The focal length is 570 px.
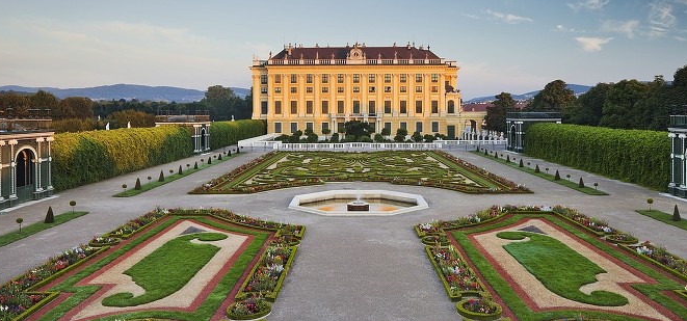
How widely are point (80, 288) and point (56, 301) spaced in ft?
3.28

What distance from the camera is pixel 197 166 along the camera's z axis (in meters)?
46.0

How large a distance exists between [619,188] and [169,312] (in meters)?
27.4

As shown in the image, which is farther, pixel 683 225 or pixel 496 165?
pixel 496 165

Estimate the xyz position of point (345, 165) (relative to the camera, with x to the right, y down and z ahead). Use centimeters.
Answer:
(17, 41, 4467)

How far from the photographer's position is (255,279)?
14.4 meters

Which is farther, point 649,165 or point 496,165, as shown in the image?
point 496,165

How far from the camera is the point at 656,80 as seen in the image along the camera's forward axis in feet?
211

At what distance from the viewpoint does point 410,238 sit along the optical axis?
19743 mm

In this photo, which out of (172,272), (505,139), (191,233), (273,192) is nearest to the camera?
(172,272)

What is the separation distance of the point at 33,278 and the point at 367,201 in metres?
17.6

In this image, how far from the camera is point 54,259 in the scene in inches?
657

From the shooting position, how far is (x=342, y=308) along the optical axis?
41.7ft

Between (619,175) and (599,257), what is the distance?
21.1 metres

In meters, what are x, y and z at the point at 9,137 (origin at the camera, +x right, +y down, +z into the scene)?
(-15.56, -1.06, 27.33)

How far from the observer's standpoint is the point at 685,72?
54.5 m

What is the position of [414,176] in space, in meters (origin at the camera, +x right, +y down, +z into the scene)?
(4.64, 1.02, 37.55)

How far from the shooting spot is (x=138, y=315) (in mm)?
12527

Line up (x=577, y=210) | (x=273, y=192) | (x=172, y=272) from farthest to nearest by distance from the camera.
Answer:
(x=273, y=192), (x=577, y=210), (x=172, y=272)

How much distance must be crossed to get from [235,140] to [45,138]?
139 ft

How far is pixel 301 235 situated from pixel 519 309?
360 inches

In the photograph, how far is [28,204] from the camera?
92.0 feet
